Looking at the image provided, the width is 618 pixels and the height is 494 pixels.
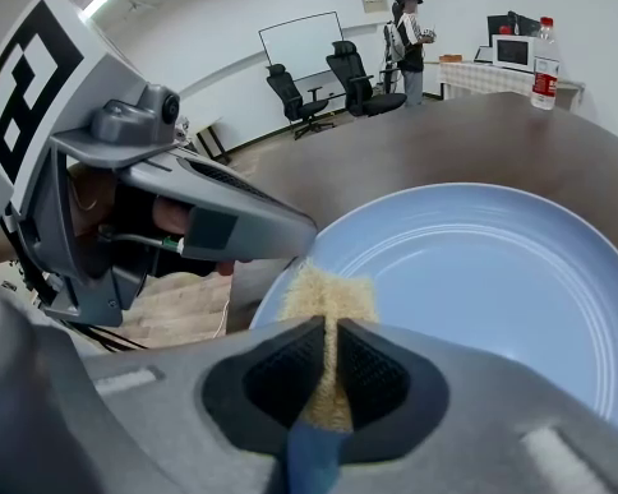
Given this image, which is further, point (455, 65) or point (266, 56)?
point (266, 56)

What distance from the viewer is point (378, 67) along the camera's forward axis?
2.61 meters

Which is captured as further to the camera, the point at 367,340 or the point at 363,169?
the point at 363,169

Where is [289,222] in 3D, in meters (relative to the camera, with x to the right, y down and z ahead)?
(-0.011, -0.014, 0.110)

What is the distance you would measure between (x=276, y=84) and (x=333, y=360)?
3.35 m

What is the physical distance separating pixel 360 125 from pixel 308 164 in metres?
0.18

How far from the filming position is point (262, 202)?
10.6 cm

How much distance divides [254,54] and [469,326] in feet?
13.63

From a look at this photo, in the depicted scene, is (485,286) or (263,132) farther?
(263,132)

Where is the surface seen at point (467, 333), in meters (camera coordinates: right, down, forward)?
(0.093, 0.055, 0.091)

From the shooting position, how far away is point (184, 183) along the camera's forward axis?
0.07m

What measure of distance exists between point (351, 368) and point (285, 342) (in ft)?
0.15

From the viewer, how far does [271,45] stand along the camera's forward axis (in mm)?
2169

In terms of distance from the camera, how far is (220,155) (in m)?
3.56

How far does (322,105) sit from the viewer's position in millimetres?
2420

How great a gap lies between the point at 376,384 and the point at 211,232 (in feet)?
0.33

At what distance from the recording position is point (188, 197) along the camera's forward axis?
73 millimetres

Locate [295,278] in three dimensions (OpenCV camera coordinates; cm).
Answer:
(-0.9, 2.2, 13.5)

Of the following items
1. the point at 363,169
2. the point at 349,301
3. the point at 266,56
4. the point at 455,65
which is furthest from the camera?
the point at 266,56

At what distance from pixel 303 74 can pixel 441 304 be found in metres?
3.86

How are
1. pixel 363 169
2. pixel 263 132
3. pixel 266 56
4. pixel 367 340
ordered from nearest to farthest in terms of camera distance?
pixel 367 340
pixel 363 169
pixel 266 56
pixel 263 132

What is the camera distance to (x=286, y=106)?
96.54 inches

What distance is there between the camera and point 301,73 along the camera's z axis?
2549 millimetres
